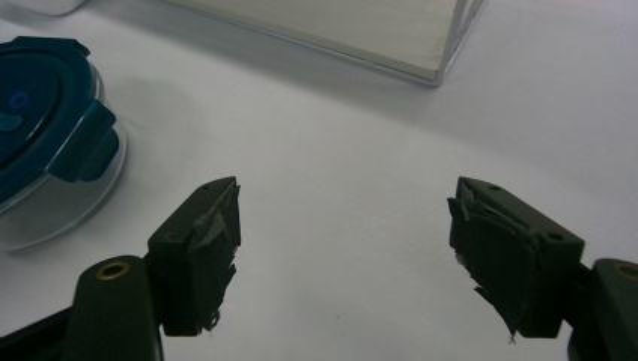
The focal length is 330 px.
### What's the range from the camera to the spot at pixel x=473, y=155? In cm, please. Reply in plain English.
Measured from the camera, the spot at pixel x=473, y=155 is 22.2 centimeters away.

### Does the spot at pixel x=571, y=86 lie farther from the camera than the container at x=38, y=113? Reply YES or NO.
YES

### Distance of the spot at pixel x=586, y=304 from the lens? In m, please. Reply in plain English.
The camera is separated from the spot at pixel x=586, y=304 by 0.064 meters.

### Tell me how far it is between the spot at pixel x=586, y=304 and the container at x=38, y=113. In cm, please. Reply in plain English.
Measured point to point, the spot at pixel x=586, y=304 and the container at x=38, y=113 are 25.2 centimeters apart.

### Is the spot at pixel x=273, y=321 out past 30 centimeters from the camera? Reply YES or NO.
NO

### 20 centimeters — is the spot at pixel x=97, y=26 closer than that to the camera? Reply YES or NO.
NO

